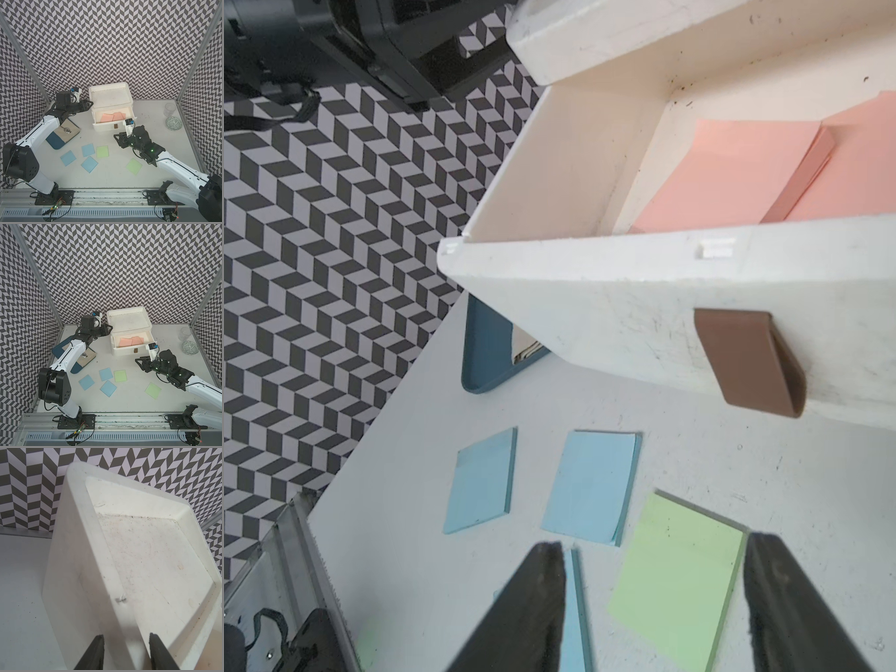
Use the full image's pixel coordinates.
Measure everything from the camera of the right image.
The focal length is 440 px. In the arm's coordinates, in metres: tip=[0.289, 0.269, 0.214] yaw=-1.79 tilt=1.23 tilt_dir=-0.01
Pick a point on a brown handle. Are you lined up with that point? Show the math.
Brown handle: pixel (748, 359)
Going straight down, the gripper lands at: (825, 645)
Gap right in the image ≈ 0.032 m (measured parallel to the ground, though from here the point appears left of the landing spot)
Gap up in the image ≈ 0.038 m
Image right, in the arm's axes = (cos(yaw), sin(yaw)) = (cos(-1.79), sin(-1.79)) = (-0.217, -0.976)
Image up, in the arm's axes = (-sin(yaw), cos(yaw)) = (0.976, -0.217)
Move = gap right × image right + gap up × image up = 0.032 × (-0.217, -0.976) + 0.038 × (0.976, -0.217) = (0.030, -0.039) m
Target = tip + move = (0.289, 0.269) + (0.030, -0.039) = (0.319, 0.230) m
Distance to move = √(0.030² + (-0.039)²) = 0.049 m
Lined up (within 0.02 m)? 0.049 ≥ 0.02, so no
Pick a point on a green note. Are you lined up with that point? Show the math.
Green note: pixel (680, 578)
Going straight down, the gripper lands at: (825, 645)
Gap right in the image ≈ -0.078 m
Gap up in the image ≈ 0.034 m
Image right, in the arm's axes = (cos(yaw), sin(yaw)) = (cos(-1.79), sin(-1.79)) = (-0.217, -0.976)
Image up, in the arm's axes = (-sin(yaw), cos(yaw)) = (0.976, -0.217)
Move = gap right × image right + gap up × image up = -0.078 × (-0.217, -0.976) + 0.034 × (0.976, -0.217) = (0.050, 0.069) m
Target = tip + move = (0.289, 0.269) + (0.050, 0.069) = (0.339, 0.338) m
Distance to move = √(0.050² + 0.069²) = 0.085 m
Lined up (within 0.02 m)? 0.085 ≥ 0.02, so no
